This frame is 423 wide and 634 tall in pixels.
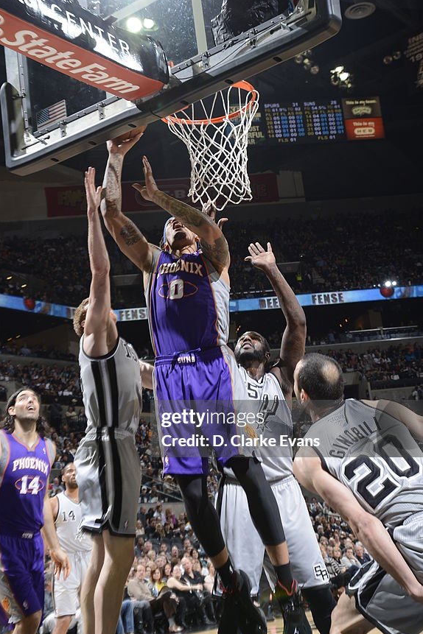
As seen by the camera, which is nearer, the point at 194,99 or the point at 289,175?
the point at 194,99

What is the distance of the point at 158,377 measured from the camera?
4326 mm

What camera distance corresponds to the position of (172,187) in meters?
18.3

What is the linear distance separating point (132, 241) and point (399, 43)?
53.8ft

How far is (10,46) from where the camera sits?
330 centimetres

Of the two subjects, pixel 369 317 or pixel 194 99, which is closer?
pixel 194 99

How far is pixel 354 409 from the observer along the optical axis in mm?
3838

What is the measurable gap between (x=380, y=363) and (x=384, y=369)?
1.84 feet

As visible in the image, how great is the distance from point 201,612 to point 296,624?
225 inches

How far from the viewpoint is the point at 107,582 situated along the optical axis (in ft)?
12.0

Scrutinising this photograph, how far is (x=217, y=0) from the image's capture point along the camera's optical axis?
11.9 feet

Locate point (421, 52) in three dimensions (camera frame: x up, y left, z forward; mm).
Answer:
(7066, -5618, 17662)

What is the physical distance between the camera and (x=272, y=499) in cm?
398

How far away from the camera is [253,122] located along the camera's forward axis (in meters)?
16.8

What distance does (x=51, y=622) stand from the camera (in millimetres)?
6530

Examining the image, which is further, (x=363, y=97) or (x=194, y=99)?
(x=363, y=97)

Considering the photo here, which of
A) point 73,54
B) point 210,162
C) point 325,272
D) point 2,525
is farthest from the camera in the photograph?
point 325,272

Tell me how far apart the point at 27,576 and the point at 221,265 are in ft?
7.59

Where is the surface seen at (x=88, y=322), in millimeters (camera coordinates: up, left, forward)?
(-31, 754, 4051)

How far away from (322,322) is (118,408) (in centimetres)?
1827

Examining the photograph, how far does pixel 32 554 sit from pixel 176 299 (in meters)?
1.87

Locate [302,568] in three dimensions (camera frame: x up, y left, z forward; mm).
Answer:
(-1655, -599, 4420)

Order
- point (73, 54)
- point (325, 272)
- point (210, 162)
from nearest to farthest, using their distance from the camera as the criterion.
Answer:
point (73, 54), point (210, 162), point (325, 272)
